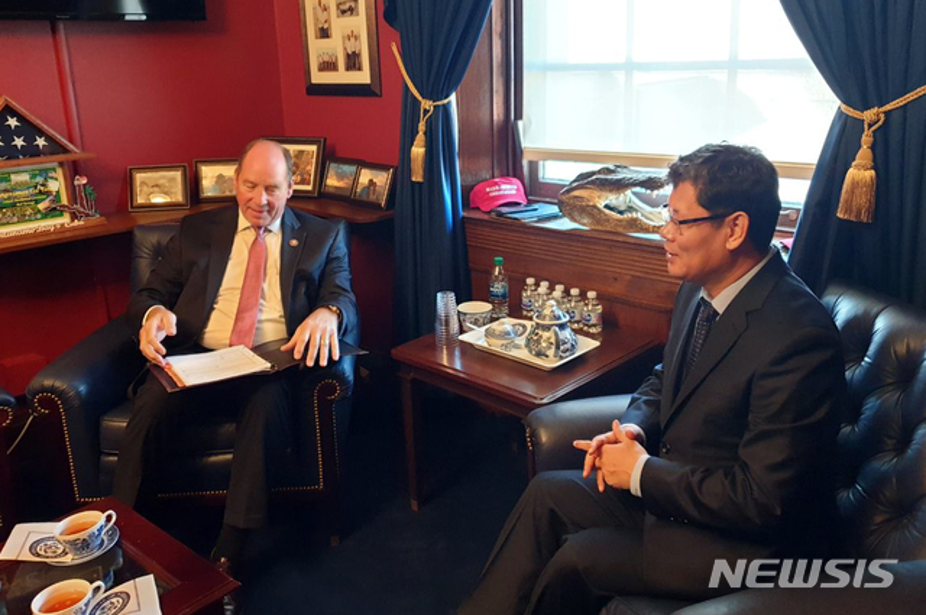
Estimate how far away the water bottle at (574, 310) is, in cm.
254.3
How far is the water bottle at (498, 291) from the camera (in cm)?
270.7
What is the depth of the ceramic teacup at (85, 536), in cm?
165.2
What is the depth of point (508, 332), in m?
2.391
